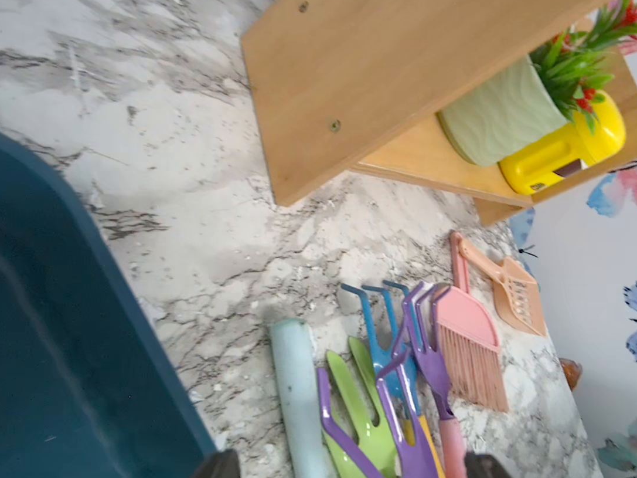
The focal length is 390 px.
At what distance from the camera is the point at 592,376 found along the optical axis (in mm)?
596

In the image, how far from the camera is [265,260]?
28.7 cm

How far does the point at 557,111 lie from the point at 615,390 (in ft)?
1.56

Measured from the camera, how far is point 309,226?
1.076 ft

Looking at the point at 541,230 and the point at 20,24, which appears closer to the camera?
the point at 20,24

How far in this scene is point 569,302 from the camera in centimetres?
61.7

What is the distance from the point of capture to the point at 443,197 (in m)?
0.51

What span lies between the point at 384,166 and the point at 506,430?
31.8 centimetres

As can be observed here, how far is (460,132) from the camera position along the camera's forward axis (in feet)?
1.22

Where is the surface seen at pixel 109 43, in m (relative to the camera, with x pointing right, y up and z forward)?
(-0.132, 0.117, 0.267)

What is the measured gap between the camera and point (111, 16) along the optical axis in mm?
275

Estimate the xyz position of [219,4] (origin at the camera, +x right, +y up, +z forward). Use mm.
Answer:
(-83, 187, 350)

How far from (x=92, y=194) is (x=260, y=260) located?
107 millimetres

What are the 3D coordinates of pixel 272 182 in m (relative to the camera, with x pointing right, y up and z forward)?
(-0.034, 0.041, 0.312)

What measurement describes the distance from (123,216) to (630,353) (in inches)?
27.20

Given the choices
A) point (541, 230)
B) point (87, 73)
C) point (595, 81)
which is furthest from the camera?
point (541, 230)

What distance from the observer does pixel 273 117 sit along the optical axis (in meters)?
0.31

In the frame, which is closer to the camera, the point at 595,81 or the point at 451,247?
the point at 595,81

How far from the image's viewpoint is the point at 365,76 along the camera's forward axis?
0.846ft

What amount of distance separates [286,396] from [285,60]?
0.23 meters

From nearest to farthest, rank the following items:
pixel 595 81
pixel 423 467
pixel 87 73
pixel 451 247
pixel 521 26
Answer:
1. pixel 521 26
2. pixel 87 73
3. pixel 423 467
4. pixel 595 81
5. pixel 451 247

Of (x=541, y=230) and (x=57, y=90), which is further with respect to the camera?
(x=541, y=230)

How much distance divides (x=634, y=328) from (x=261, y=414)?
598 mm
